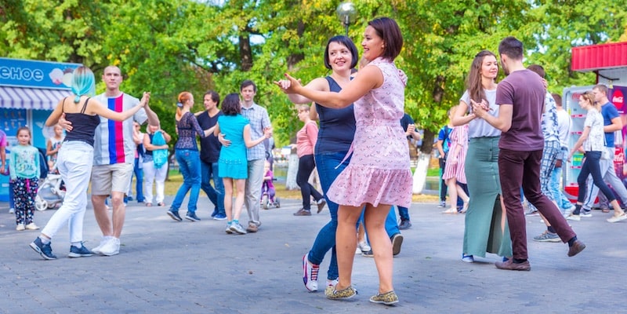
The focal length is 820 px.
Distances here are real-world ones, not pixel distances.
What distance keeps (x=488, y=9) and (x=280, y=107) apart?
6.63 metres

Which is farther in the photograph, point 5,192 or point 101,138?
point 5,192

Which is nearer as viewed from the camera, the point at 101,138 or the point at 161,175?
the point at 101,138

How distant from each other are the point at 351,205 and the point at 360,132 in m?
0.49

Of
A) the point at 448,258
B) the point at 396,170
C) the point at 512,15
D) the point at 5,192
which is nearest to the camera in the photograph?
the point at 396,170

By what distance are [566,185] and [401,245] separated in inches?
334

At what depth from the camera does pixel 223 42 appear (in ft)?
96.6

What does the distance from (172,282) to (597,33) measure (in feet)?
130

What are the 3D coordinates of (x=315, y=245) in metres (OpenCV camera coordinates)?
(0.01, 0.66, 6.14)

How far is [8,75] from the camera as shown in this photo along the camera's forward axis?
66.1 feet

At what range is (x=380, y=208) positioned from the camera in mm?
5609

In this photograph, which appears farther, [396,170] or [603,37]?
[603,37]

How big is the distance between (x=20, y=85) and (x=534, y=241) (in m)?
14.8

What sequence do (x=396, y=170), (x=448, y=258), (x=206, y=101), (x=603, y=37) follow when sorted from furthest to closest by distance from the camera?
(x=603, y=37) → (x=206, y=101) → (x=448, y=258) → (x=396, y=170)

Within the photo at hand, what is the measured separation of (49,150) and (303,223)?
20.9 feet

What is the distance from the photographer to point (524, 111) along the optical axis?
23.8 feet

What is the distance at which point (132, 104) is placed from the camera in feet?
28.0

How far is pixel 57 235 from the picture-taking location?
1057 cm

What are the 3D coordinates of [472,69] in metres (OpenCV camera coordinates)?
(1.49, -0.82, 7.70)

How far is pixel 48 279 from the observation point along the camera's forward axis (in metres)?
6.94

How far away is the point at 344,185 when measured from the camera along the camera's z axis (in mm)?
5551

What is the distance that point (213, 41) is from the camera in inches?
1141

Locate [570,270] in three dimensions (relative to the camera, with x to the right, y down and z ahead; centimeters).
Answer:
(229, 101, 730)
